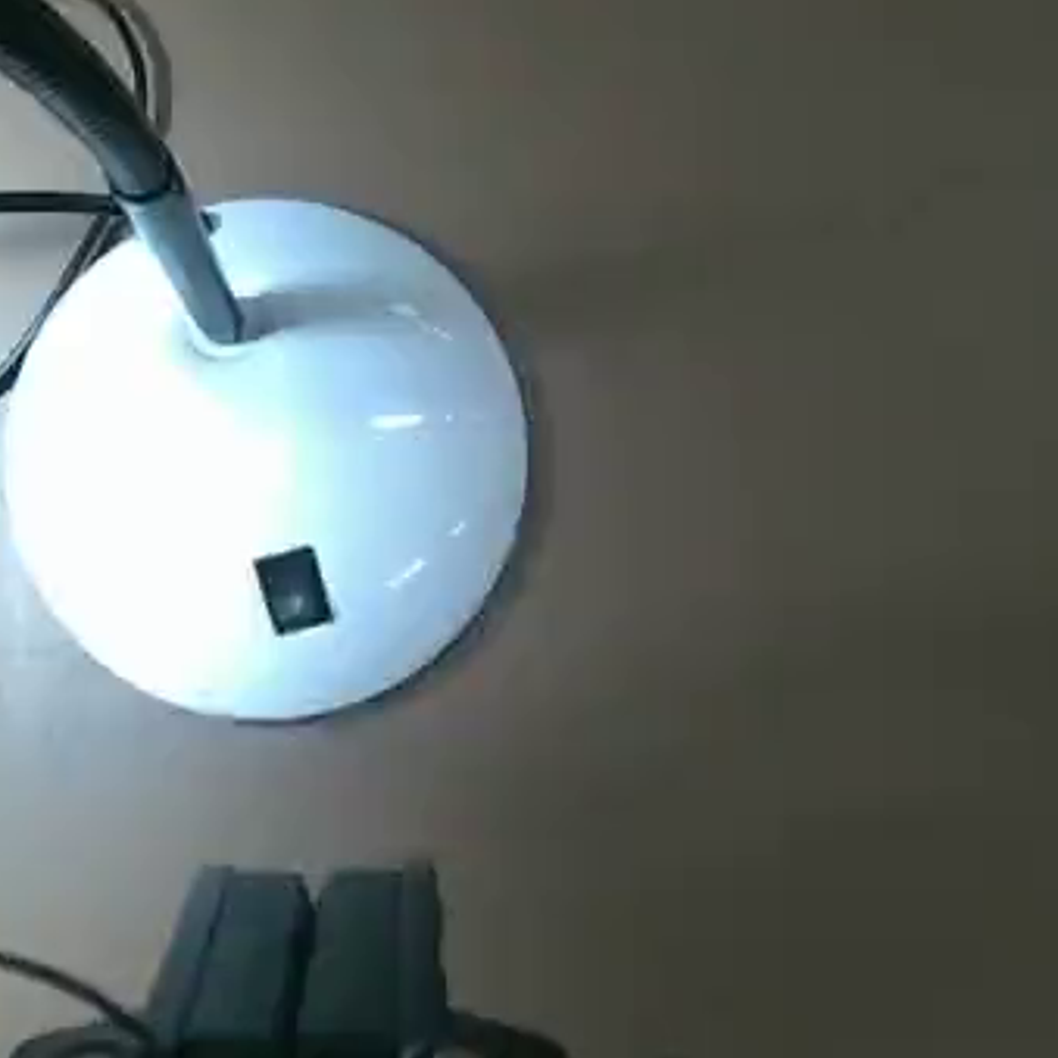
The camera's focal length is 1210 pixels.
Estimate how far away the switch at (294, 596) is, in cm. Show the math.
Actual size ≈ 2.0 cm
Opposite edges: (283, 554), (304, 629)
Size in the image = √((304 - 283)² + (629 - 554)²) = 78 px
Distance = focal length · actual size / size in the image = 1210 · 2.0 / 78 = 31.0 cm
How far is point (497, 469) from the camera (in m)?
0.320
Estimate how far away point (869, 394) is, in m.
0.330
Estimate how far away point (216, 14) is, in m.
0.336
